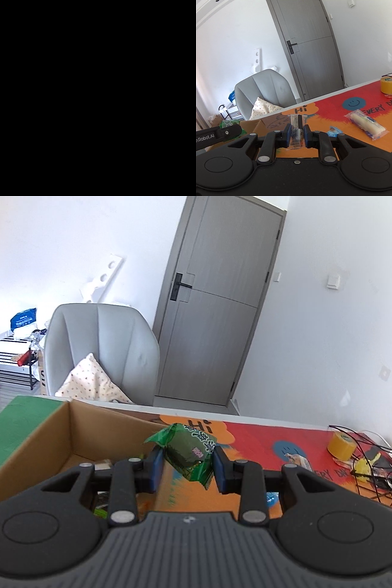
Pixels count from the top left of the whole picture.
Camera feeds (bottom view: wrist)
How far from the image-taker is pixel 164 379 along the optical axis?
6.682ft

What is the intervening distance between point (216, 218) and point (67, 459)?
1.966 metres

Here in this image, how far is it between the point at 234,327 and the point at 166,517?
6.545 feet

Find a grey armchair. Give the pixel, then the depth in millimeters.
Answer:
(101, 346), 820 millimeters

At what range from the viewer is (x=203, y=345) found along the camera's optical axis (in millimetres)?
1954

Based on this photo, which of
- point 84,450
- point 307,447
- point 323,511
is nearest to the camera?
point 323,511

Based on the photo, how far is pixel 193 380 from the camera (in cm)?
210.3

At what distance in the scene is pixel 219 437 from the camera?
0.474 m

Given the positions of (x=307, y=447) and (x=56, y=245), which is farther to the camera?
(x=56, y=245)

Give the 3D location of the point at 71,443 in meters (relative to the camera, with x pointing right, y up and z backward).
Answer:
(-0.187, -0.077, -0.296)

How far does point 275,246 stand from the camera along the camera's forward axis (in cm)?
162.0

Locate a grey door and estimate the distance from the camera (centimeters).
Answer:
(213, 301), 179.1 centimeters

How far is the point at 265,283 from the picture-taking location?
1.776m

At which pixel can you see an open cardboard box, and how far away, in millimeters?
(41,437), 210 millimeters

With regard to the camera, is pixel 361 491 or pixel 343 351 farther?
pixel 343 351

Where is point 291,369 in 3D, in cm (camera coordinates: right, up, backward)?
(63.5, 14.9, -139.2)

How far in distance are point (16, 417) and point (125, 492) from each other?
421 millimetres

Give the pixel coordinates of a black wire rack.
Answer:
(385, 467)

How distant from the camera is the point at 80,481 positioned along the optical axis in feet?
0.246

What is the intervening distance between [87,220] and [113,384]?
1523mm

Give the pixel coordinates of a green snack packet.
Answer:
(189, 455)

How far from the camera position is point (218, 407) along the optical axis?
2210 mm
